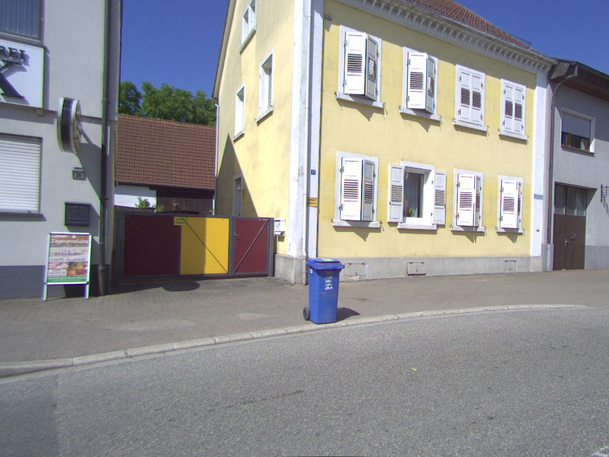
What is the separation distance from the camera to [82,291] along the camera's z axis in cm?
695

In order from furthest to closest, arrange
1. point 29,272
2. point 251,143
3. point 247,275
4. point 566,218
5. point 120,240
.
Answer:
point 566,218, point 251,143, point 247,275, point 120,240, point 29,272

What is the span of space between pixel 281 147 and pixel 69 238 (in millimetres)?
5100

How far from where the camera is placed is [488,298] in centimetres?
750

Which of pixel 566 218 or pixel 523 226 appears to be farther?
pixel 566 218

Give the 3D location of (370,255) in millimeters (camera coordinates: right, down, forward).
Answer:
(1760, 699, 9907)

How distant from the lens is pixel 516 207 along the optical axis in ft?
40.8

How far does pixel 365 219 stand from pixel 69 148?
656 cm

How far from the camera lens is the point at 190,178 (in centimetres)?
2836

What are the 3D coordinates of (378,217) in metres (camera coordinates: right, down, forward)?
(2.01, -0.29, 10.05)

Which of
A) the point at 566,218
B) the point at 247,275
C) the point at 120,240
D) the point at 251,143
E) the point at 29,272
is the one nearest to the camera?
the point at 29,272

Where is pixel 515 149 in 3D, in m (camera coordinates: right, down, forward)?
(7.27, -2.62, 12.48)

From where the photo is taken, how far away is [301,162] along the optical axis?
8992 millimetres

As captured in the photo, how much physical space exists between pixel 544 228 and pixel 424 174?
18.6 feet

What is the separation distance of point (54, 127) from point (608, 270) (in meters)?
16.9

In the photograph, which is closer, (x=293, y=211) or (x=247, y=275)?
(x=293, y=211)

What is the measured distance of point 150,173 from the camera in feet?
90.2

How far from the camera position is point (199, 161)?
29.8 m

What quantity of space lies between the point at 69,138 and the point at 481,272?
10953 mm

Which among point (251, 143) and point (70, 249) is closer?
point (70, 249)

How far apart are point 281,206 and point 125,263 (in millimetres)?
3770

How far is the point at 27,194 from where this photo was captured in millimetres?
6830

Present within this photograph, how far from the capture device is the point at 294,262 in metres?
8.93
